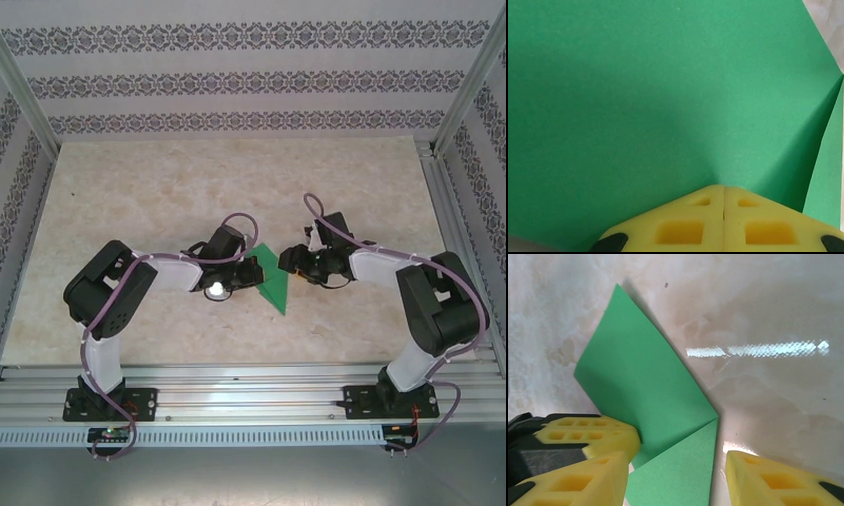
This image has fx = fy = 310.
fingertip distance (the paper at (648, 70)) (inches): 1.8
